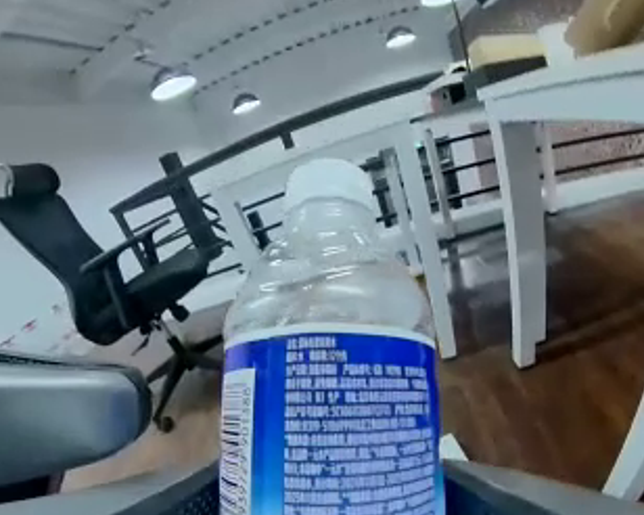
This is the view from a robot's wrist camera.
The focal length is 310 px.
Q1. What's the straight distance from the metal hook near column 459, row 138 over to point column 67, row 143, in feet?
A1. Metal hook not found

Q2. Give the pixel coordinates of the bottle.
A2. column 333, row 469

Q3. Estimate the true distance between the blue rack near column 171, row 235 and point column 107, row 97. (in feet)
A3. Blue rack not found

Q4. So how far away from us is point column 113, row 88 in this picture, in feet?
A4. 13 feet

